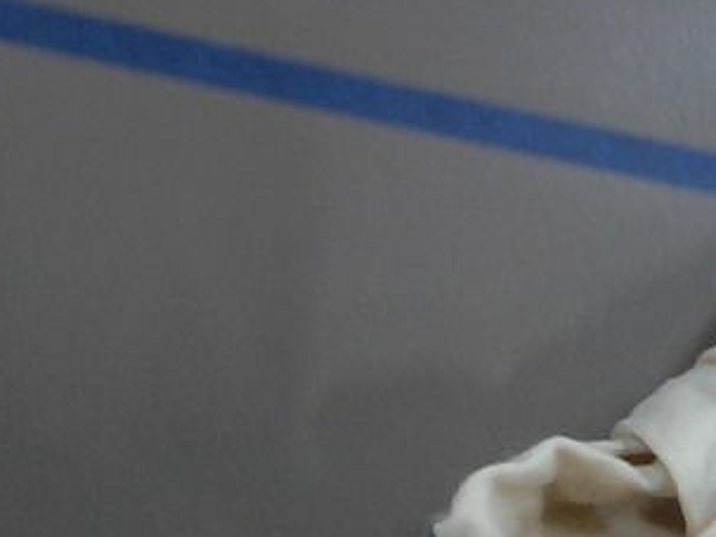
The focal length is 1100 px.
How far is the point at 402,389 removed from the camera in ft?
0.75

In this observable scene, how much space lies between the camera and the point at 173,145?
0.24 meters

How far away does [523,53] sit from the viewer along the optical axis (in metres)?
0.26

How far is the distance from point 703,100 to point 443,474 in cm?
11.1

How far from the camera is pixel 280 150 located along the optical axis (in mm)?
241

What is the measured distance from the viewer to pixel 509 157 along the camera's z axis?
0.816ft

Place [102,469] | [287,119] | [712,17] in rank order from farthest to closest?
[712,17]
[287,119]
[102,469]

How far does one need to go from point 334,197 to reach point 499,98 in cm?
4.7

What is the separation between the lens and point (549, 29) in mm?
260

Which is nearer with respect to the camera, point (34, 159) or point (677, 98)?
point (34, 159)

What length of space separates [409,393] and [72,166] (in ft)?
0.28

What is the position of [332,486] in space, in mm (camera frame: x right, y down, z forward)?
(-5, 43, 223)

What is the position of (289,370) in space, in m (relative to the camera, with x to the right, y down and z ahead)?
(-0.014, 0.021, 0.229)

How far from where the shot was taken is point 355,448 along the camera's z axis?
8.89 inches

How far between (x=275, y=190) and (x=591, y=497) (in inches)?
3.60

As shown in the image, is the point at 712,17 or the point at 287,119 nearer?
the point at 287,119

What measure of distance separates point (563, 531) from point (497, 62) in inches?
4.22

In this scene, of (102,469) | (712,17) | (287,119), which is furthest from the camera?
(712,17)

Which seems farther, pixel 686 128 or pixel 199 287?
pixel 686 128

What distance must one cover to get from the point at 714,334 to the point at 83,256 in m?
0.14

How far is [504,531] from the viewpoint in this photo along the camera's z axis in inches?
8.20

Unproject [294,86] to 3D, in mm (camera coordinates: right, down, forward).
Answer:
(-14, -41, 246)

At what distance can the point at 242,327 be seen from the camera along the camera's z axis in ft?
0.75
